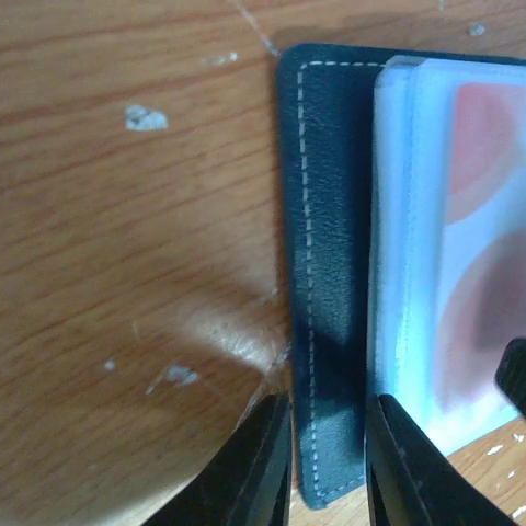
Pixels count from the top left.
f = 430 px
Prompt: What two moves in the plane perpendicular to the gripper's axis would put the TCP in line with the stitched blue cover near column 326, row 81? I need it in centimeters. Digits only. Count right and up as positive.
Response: (-0.1, 6.9)

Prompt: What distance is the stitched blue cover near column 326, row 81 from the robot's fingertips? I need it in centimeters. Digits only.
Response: 7.0

